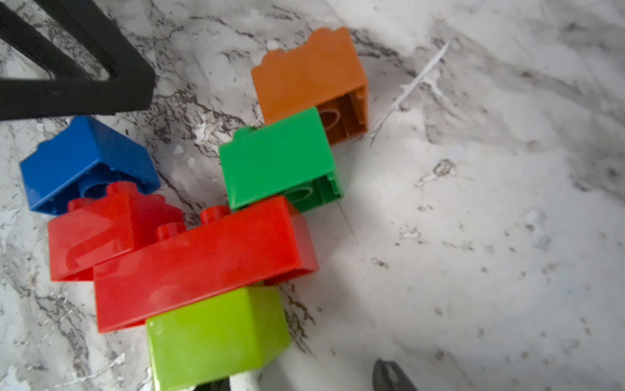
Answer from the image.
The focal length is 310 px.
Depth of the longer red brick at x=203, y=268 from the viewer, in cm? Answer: Approximately 8.0 cm.
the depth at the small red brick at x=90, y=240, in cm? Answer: Around 8.6 cm.
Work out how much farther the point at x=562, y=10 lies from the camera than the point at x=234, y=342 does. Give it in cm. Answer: Looks like 4.2 cm.
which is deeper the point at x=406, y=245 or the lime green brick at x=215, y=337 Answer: It's the point at x=406, y=245.
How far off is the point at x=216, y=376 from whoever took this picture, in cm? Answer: It's roughly 7.5 cm from the lens.
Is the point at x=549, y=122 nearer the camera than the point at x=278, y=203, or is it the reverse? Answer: The point at x=278, y=203 is the nearer one.
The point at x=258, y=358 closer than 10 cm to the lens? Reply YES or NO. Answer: YES
